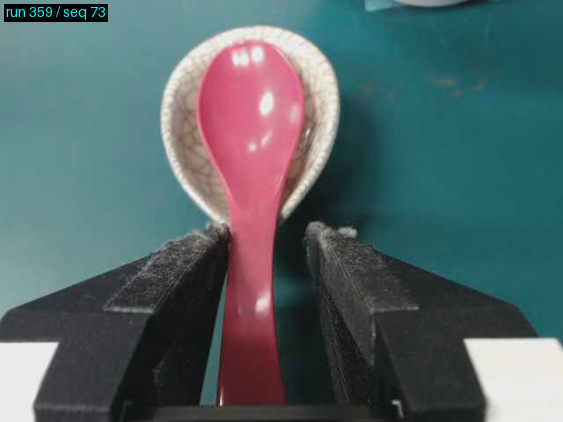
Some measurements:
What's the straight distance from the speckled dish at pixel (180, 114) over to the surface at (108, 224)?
~5 cm.
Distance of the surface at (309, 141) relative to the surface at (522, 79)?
~10 cm.
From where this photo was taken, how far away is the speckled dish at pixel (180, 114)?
~21 cm.
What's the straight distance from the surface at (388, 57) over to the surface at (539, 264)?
~11 cm.
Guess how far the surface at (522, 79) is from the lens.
~23 cm.
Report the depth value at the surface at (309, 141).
~20 cm.
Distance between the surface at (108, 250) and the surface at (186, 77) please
~7 cm.
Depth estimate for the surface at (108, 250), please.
~20 cm.
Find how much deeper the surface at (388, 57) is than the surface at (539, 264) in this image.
~6 cm.
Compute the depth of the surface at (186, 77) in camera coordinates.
~21 cm.
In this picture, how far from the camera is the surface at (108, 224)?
~21 cm.
